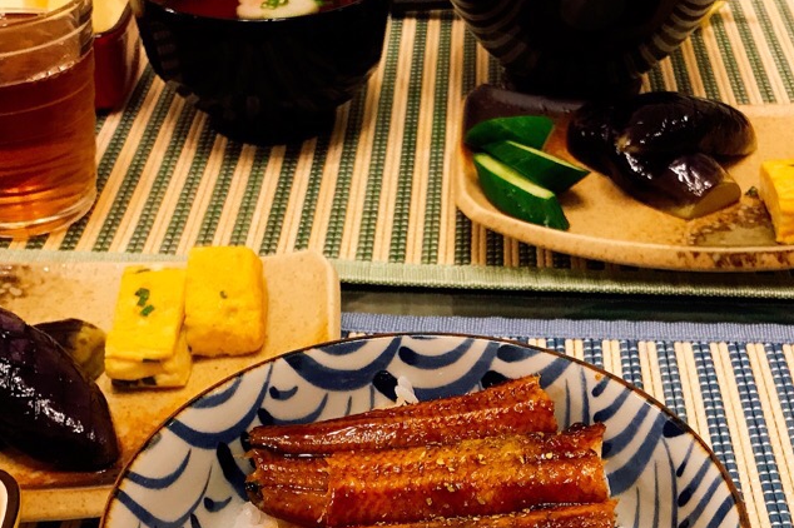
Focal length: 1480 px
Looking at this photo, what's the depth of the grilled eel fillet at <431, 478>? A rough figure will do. 14 inches
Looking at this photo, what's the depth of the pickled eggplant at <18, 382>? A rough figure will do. 15 inches
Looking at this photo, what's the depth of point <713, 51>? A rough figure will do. 24 inches
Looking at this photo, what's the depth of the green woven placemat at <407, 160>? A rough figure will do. 21 inches
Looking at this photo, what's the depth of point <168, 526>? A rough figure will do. 14 inches
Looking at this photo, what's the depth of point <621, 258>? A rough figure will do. 18 inches
